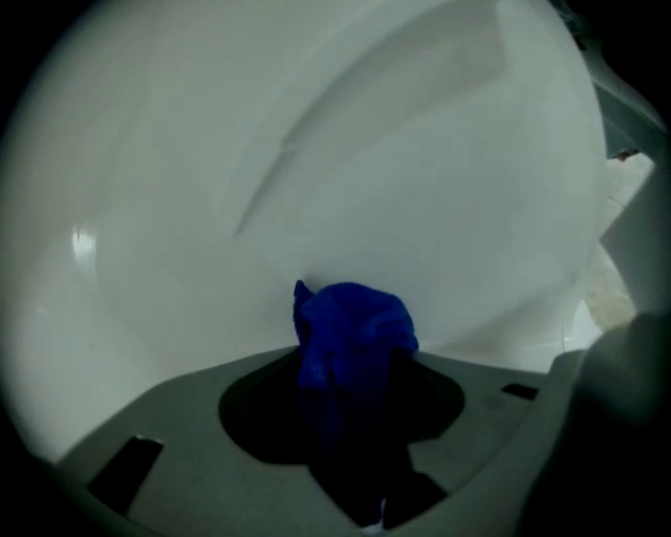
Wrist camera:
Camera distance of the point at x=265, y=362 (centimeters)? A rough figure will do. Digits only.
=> 8
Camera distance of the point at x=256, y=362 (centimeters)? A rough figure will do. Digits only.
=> 8
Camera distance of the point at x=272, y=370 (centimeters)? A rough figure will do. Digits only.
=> 7
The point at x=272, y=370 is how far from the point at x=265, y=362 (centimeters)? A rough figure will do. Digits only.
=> 1
